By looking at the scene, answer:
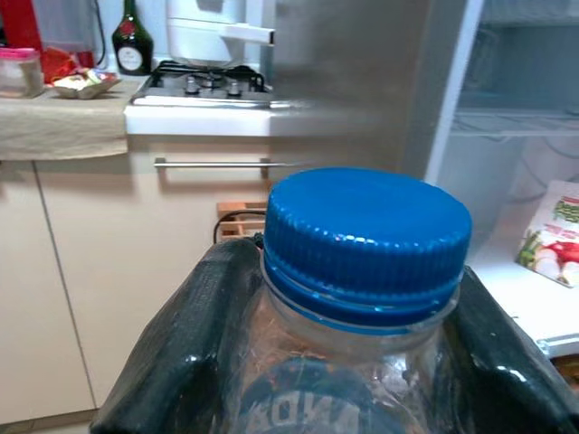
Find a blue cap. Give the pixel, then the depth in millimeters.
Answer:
(365, 237), 56 millimeters

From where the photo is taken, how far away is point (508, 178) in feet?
1.680

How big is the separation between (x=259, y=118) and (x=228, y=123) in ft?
0.173

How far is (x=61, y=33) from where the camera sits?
809 mm

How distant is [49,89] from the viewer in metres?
0.668

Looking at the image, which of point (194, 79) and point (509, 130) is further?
point (194, 79)

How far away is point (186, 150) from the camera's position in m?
0.633

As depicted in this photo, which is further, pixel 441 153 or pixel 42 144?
pixel 42 144

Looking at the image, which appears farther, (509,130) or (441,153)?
(509,130)

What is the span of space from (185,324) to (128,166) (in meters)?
0.629

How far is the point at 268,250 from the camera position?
0.065 m

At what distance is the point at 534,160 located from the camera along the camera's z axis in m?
0.495

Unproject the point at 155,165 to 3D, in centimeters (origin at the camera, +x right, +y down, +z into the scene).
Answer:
(-23.2, -9.1, 62.2)

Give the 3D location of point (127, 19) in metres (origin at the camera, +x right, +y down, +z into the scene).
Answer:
(-0.410, -0.496, 0.906)

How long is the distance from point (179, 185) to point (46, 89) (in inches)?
11.94

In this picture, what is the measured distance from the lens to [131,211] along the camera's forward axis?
0.661 m

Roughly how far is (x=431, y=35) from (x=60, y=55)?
2.900 feet

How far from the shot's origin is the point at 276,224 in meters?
0.062
